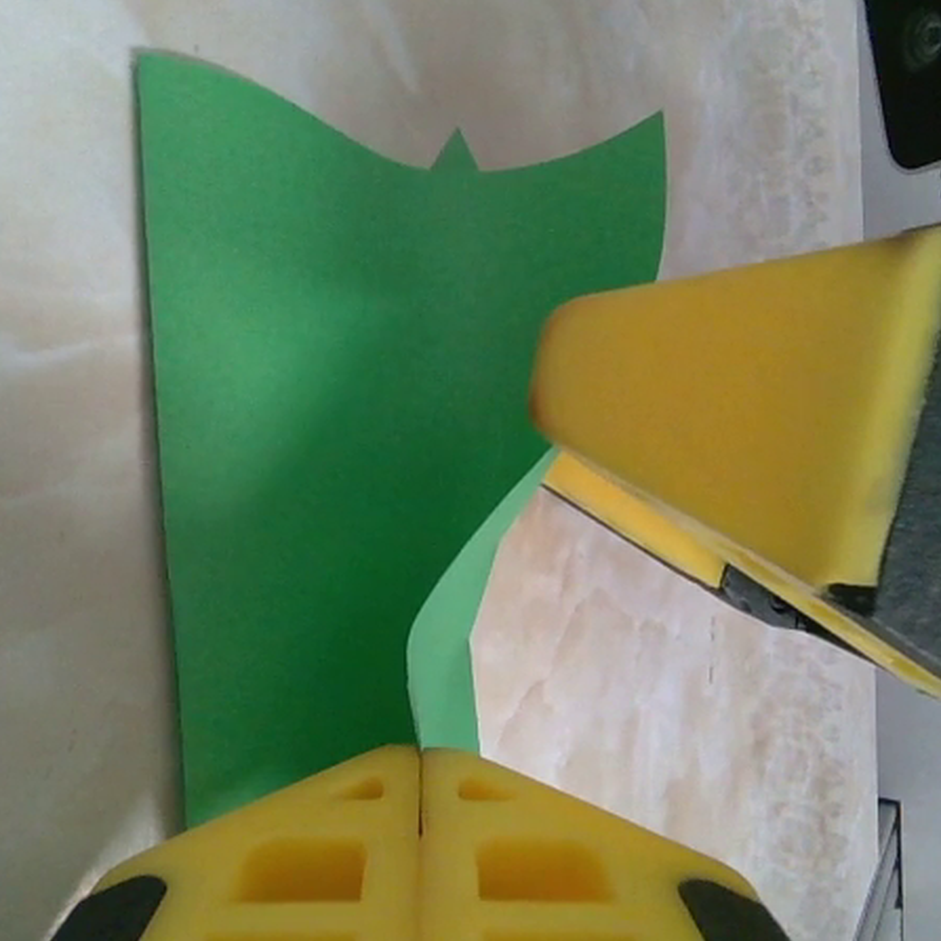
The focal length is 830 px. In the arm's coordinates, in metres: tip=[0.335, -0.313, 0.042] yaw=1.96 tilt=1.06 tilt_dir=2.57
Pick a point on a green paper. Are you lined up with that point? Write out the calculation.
Green paper: at (354, 302)
Spot straight below the gripper: (284, 762)
Error right in the image ≈ 0.013 m
Error up in the image ≈ 0.063 m
Image right, in the arm's axes = (cos(yaw), sin(yaw)) = (cos(1.96), sin(1.96)) = (-0.379, 0.925)
Image up, in the arm's axes = (-sin(yaw), cos(yaw)) = (-0.925, -0.379)
Move = error right × image right + error up × image up = 0.013 × (-0.379, 0.925) + 0.063 × (-0.925, -0.379) = (-0.063, -0.012) m
New position = tip + move = (0.335, -0.313) + (-0.063, -0.012) = (0.272, -0.325) m
Length of the move = √((-0.063)² + (-0.012)²) = 0.064 m
Lined up (within 0.02 m)? 0.064 ≥ 0.02, so no
